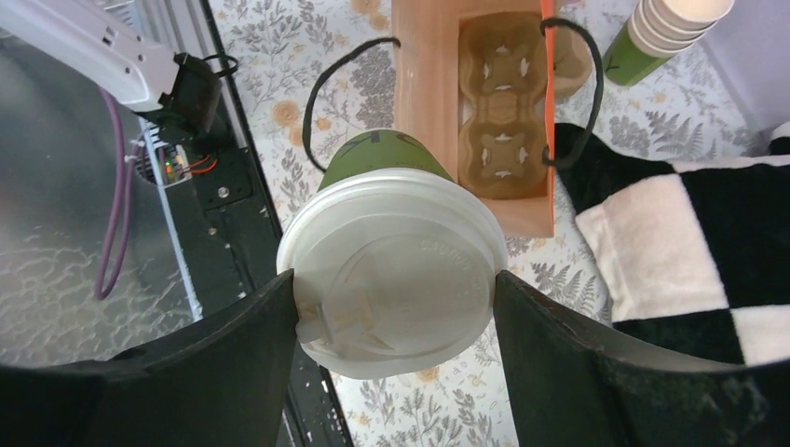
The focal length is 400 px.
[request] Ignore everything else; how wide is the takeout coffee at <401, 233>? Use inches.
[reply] 3.2 in
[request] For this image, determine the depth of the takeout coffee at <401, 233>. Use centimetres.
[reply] 13.3 cm
